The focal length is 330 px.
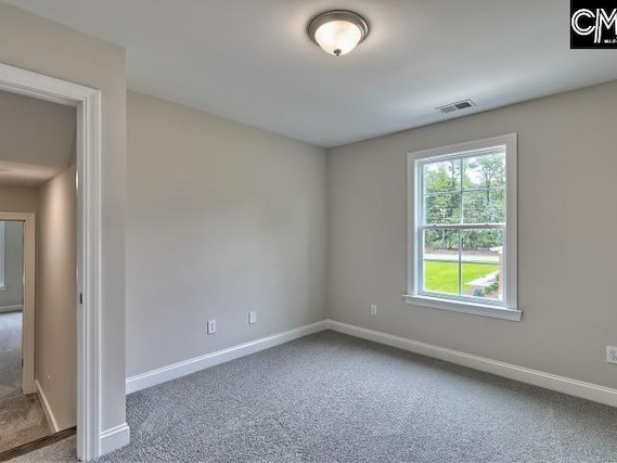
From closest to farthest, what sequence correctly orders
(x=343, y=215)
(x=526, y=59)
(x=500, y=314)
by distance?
1. (x=526, y=59)
2. (x=500, y=314)
3. (x=343, y=215)

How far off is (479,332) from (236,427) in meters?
2.30

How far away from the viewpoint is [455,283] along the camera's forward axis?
130 inches

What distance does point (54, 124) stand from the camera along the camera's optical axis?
8.14 ft

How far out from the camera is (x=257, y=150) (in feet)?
11.8

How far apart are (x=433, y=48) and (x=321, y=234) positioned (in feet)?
8.80

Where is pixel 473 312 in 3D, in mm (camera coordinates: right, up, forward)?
(1572, -774, 3093)

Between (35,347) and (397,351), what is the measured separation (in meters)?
4.48

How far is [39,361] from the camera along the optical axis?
13.2 feet

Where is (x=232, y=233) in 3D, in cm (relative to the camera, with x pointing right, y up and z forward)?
(-78, -2, 339)

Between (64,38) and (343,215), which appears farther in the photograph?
(343,215)

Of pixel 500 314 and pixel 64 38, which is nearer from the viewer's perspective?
pixel 64 38

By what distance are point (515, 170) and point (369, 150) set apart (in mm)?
1621

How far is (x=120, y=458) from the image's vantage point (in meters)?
1.87

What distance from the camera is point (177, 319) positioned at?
2.94 meters

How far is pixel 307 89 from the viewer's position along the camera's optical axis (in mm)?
2639

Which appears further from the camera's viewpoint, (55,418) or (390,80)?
(55,418)

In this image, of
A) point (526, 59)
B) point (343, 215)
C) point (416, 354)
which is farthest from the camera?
point (343, 215)

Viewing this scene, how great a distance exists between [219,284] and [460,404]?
2312mm

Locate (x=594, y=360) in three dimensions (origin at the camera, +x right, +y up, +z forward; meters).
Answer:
(2.19, -0.99, 2.46)

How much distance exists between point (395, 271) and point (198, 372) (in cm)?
227

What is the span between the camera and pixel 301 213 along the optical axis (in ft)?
13.5

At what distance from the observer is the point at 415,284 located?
356 cm
